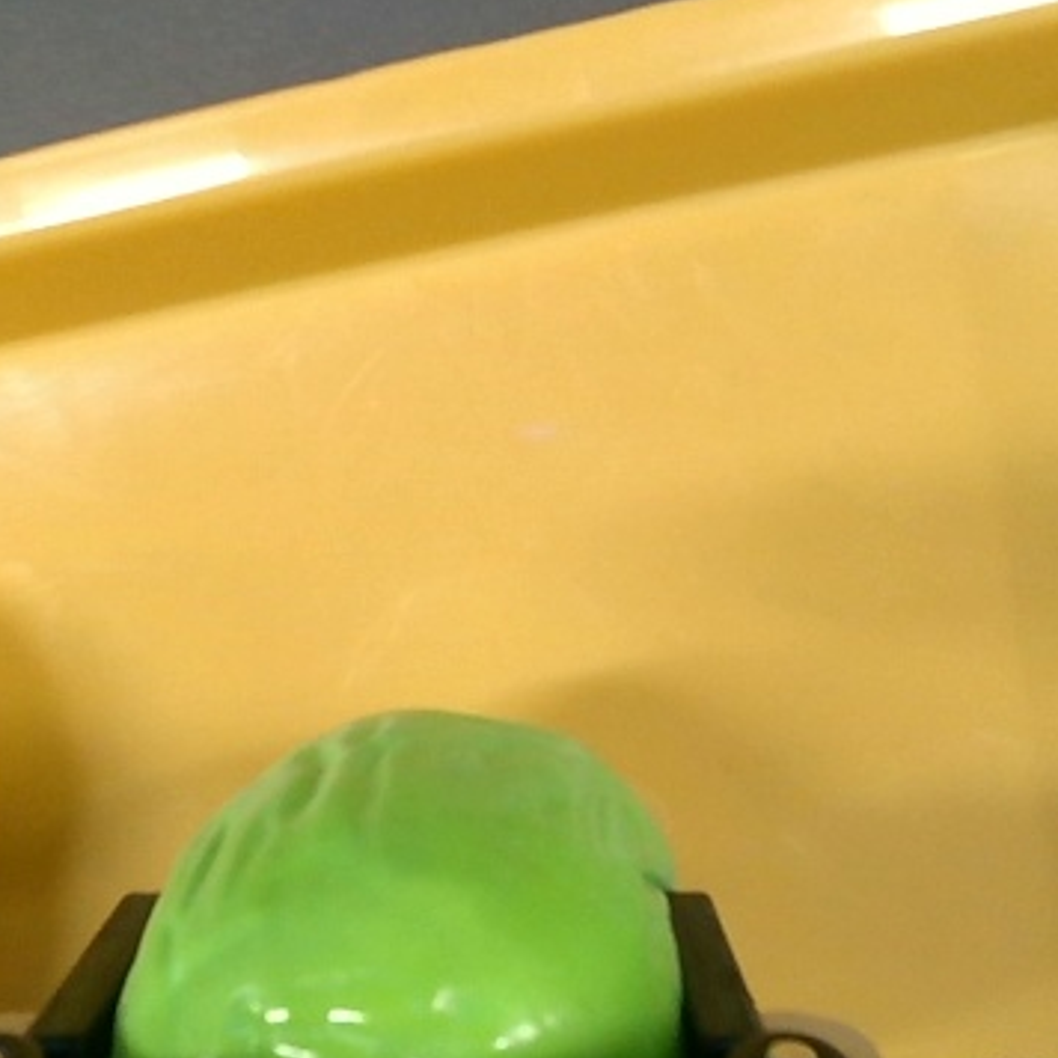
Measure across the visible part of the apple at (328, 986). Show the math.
Real size ≈ 5.8 cm
Endpoints: (126, 986), (685, 986)
Apparent size = 685 - 126 = 559 px
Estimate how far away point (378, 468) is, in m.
0.202
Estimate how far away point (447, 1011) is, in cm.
10.6
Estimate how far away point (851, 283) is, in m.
0.194
